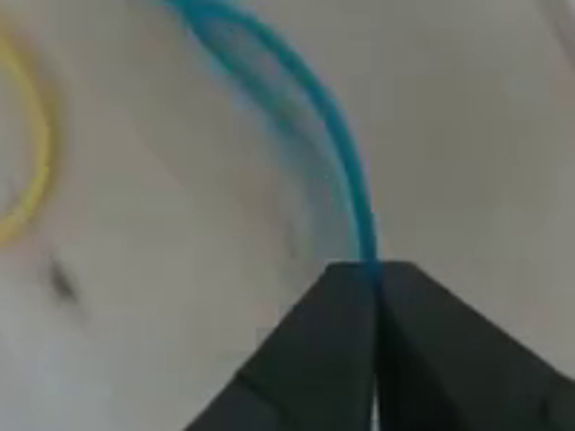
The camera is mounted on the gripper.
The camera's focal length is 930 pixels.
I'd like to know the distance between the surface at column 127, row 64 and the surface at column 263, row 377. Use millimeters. 60 millimetres
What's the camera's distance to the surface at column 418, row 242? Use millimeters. 126 millimetres
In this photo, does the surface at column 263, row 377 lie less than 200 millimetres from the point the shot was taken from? yes
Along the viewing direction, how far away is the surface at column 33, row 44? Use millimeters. 123 millimetres
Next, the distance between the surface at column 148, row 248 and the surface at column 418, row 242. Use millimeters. 37 millimetres
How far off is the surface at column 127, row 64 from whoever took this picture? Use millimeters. 123 millimetres
